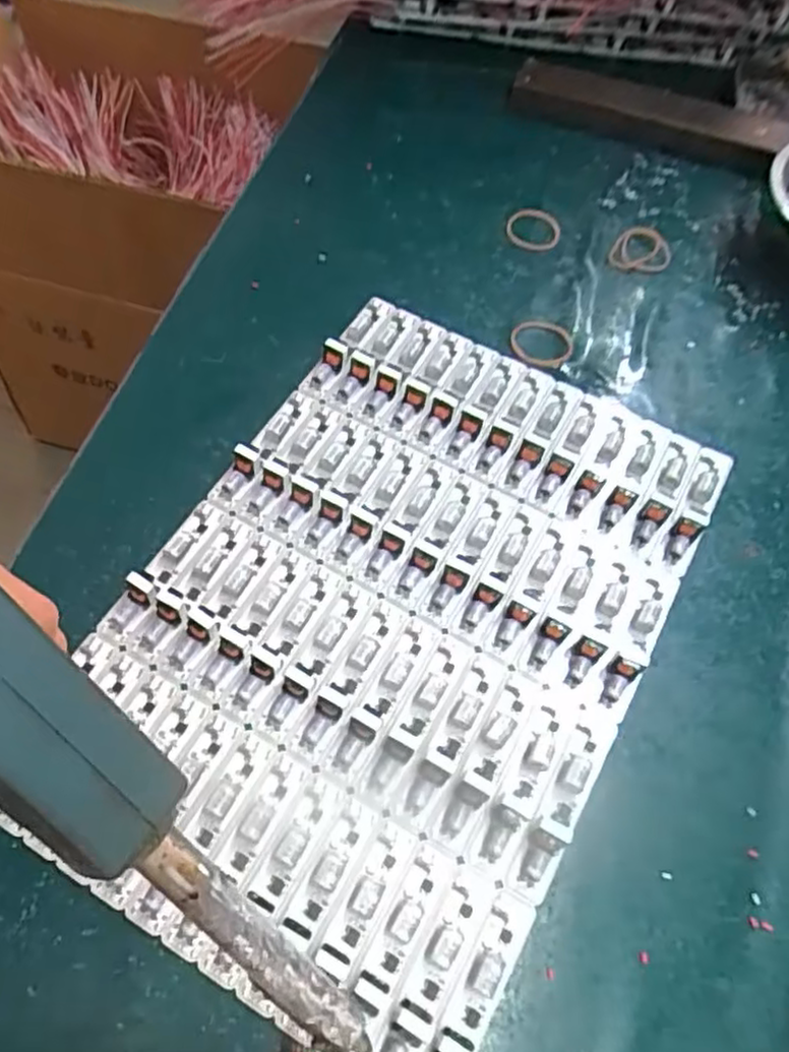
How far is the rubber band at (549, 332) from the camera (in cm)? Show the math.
Opposite edges: (509, 345), (573, 345)
Real size ≈ 3.3 cm
Size in pixels = 573 − 509 = 64 px
Focal length ≈ 720 px
Distance from the camera = focal length × real size / size in pixels = 720 × 3.3 / 64 = 37.1 cm
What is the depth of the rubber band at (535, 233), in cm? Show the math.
Opposite edges: (504, 230), (560, 230)
Real size ≈ 3.2 cm
Size in pixels = 560 − 504 = 56 px
Distance from the camera = focal length × real size / size in pixels = 720 × 3.2 / 56 = 41.1 cm
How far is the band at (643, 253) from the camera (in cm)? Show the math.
Opposite edges: (607, 254), (671, 254)
Real size ≈ 3.5 cm
Size in pixels = 671 − 607 = 64 px
Distance from the camera = focal length × real size / size in pixels = 720 × 3.5 / 64 = 39.4 cm
